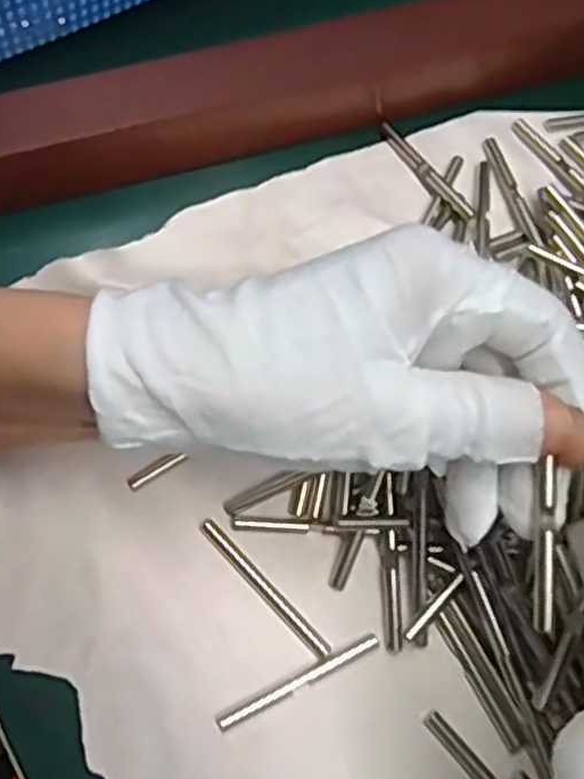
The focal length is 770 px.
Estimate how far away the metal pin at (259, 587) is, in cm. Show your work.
Edges: (203, 521), (327, 656)
Actual size ≈ 5.8 cm
Apparent size = √((327 − 203)² + (656 − 521)²) = 183 px
Depth = focal length × actual size / apparent size = 770 × 5.8 / 183 = 24.4 cm
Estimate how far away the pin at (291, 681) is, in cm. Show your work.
Edges: (217, 726), (378, 637)
Actual size ≈ 5.6 cm
Apparent size = √((378 − 217)² + (726 − 637)²) = 184 px
Depth = focal length × actual size / apparent size = 770 × 5.6 / 184 = 23.4 cm
